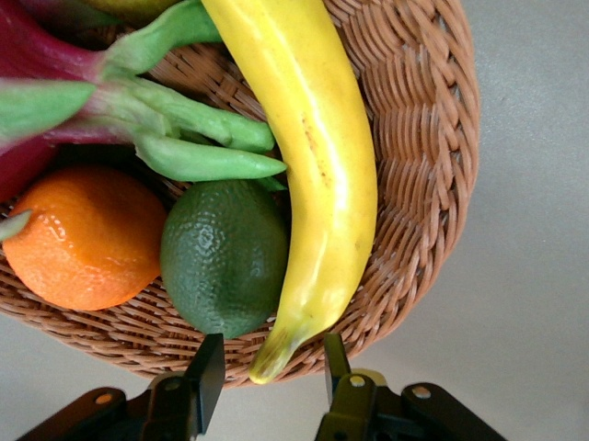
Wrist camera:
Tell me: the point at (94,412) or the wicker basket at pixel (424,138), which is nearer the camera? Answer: The point at (94,412)
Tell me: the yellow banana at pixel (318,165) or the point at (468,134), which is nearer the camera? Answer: The point at (468,134)
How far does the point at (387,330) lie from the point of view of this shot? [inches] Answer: 6.5 in
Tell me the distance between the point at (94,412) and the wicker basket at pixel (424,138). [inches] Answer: 5.6 in
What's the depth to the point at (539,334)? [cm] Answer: 24.5 cm
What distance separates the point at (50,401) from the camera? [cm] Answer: 31.6 cm
